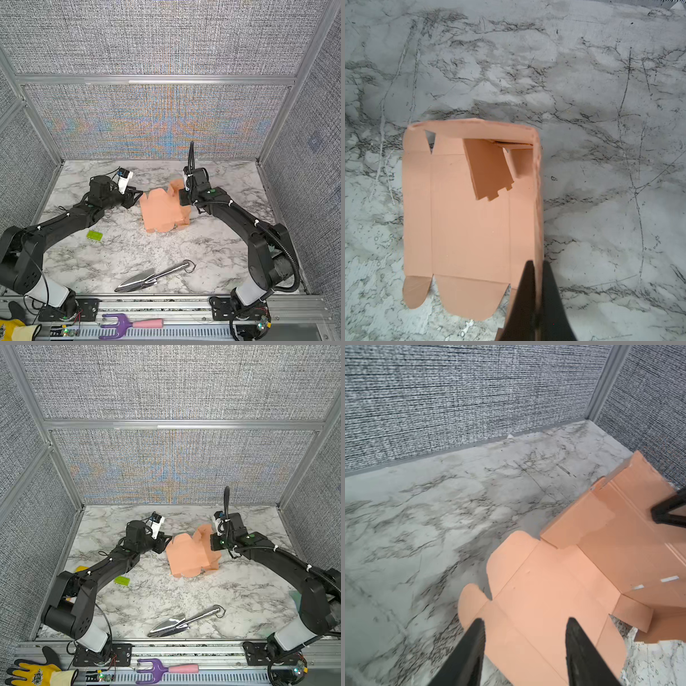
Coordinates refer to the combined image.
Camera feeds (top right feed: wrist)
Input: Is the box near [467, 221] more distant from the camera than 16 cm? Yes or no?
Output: yes
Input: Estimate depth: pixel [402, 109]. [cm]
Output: about 33.1 cm
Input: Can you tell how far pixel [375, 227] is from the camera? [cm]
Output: about 29.5 cm
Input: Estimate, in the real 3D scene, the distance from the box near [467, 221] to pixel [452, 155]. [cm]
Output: about 7.5 cm
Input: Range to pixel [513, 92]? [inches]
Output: about 11.3 in
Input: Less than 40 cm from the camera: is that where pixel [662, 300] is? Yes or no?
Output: yes
